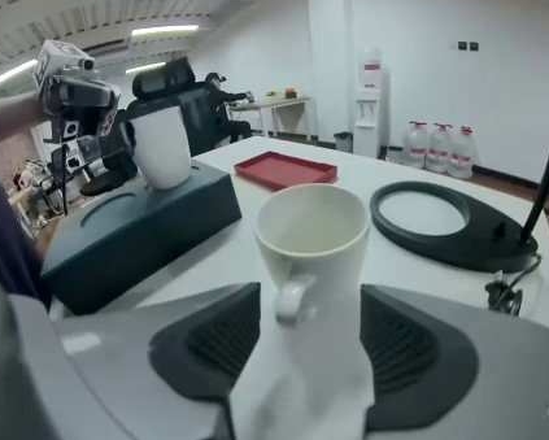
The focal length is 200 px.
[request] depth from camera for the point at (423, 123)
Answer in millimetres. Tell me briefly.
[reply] The depth is 1556 mm.
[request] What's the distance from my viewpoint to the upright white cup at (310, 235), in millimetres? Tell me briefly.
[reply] 173 mm.
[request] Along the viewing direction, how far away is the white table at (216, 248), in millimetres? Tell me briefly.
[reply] Somewhere near 246 mm.
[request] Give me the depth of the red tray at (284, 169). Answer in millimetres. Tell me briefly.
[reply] The camera is 395 mm from the red tray at (284, 169).
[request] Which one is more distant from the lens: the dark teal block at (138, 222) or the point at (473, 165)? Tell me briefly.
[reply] The point at (473, 165) sits farther back.
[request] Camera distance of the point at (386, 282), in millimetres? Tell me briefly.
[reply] Estimated at 159 mm.
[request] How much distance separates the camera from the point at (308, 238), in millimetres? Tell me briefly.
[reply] Approximately 174 mm.
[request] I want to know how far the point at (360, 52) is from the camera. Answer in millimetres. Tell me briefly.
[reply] It's roughly 1502 mm from the lens.
